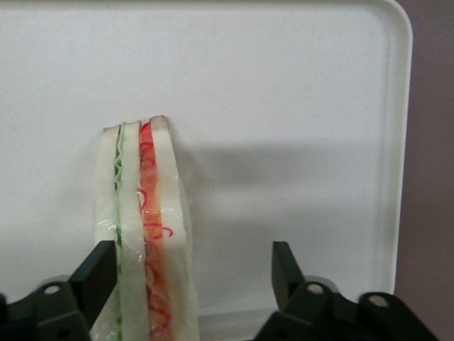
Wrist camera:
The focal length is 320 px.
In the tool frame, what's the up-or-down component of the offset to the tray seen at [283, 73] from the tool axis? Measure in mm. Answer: Jog 96 mm up.
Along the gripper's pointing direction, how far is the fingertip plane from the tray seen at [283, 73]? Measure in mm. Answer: 89 mm more.
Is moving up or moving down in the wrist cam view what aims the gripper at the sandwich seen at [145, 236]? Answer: That's a move up.
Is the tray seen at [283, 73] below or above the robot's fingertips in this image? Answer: The tray seen at [283, 73] appears above the robot's fingertips in the image.
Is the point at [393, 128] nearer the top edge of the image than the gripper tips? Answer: Yes.
